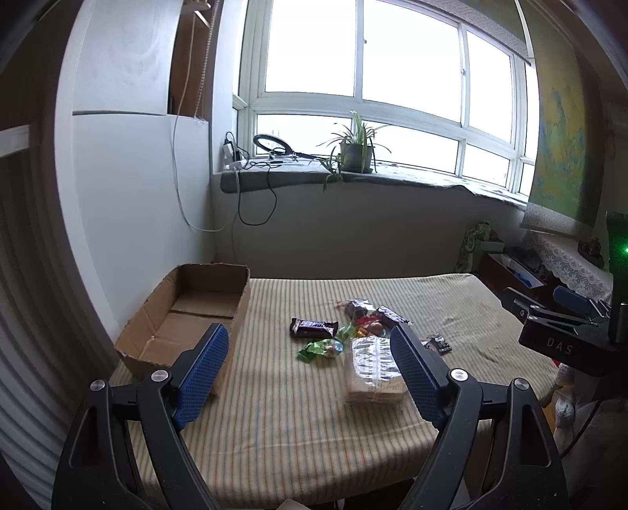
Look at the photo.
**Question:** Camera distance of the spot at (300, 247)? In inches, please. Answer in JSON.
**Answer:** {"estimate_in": 36.5}

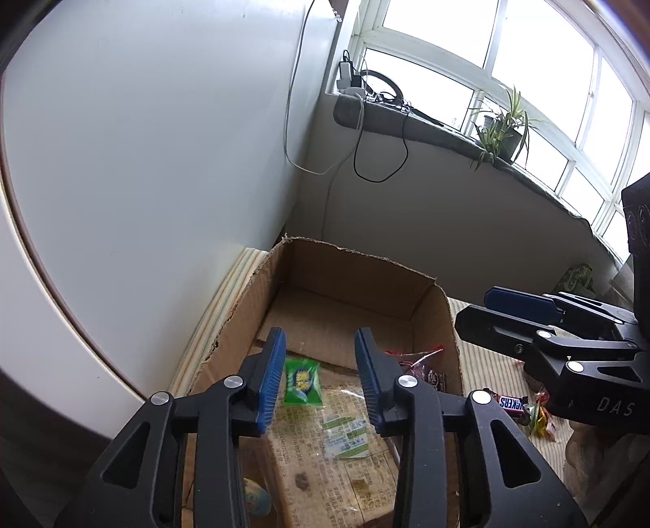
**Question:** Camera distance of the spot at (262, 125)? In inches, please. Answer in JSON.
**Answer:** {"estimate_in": 9.7}

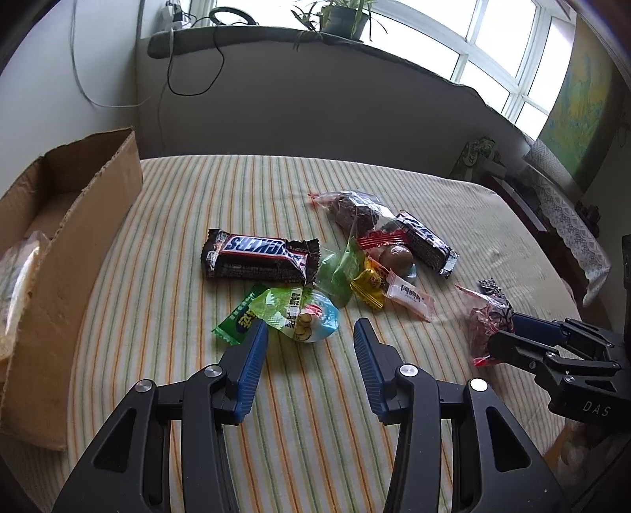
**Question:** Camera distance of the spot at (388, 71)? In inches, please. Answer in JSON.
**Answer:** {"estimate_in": 19.3}

